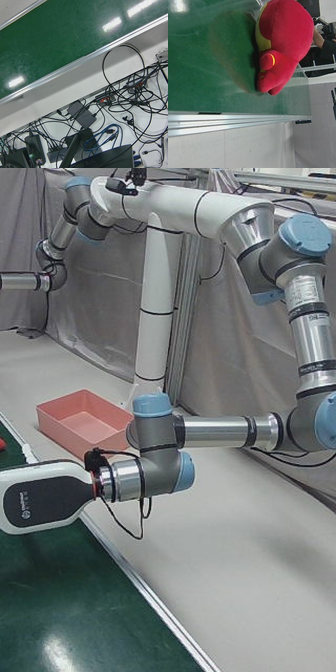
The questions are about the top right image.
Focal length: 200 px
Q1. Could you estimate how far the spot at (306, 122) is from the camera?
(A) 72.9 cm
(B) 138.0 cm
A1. B

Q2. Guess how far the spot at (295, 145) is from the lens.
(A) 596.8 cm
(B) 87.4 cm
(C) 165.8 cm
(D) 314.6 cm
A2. C

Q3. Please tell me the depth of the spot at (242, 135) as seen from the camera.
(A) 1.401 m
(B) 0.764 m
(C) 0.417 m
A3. B

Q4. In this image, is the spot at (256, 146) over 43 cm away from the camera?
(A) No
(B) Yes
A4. B

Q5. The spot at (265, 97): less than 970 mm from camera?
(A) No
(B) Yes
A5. B

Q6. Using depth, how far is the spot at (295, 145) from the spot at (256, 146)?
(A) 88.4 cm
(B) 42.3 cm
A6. A

